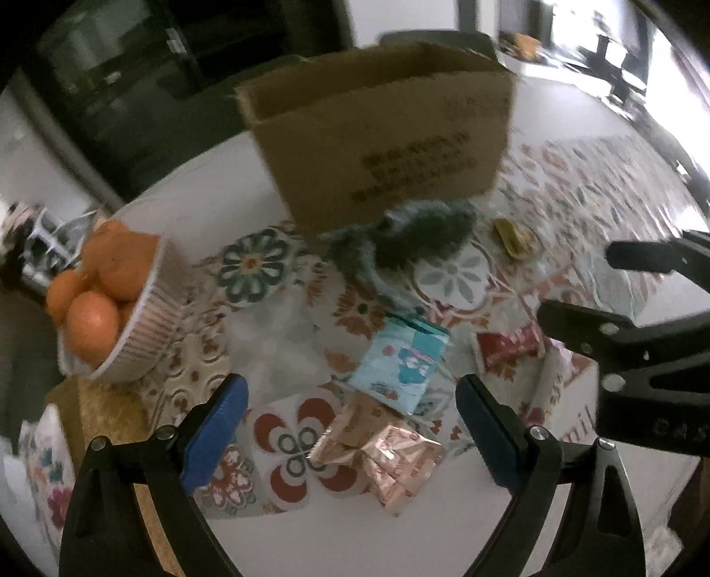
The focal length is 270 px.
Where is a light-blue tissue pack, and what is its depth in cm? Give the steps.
Location: (400, 360)
Edge pixels: (379, 401), (423, 319)
Apparent span = sqrt((423 - 379)**2 + (401 - 319)**2) = 93 px
Real span ~ 7.0 cm
Distance from the camera = focal length * real span / apparent span = 270 * 7.0 / 93 = 20.3 cm
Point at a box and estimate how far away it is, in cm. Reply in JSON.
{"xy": [382, 133], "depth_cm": 17.1}
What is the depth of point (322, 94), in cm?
24.3
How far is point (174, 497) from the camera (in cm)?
4.4
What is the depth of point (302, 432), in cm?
21.1
